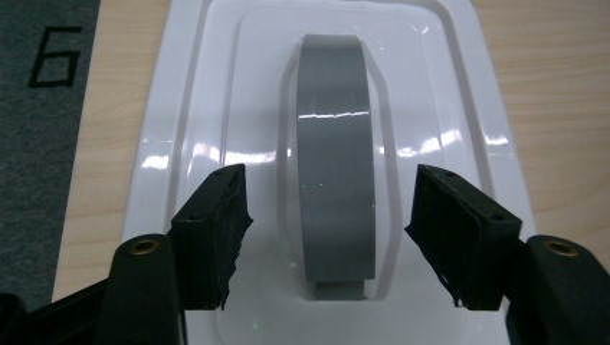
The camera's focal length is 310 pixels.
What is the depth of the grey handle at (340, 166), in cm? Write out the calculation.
True span: about 2.5 cm
Endpoints: (297, 169), (373, 165)
Apparent span = sqrt((373 - 297)^2 + (169 - 165)^2) = 76 px
Depth = focal length * true span / apparent span = 310 * 2.5 / 76 = 10.2 cm
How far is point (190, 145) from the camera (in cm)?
14.0
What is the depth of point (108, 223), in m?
0.13
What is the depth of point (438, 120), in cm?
15.7
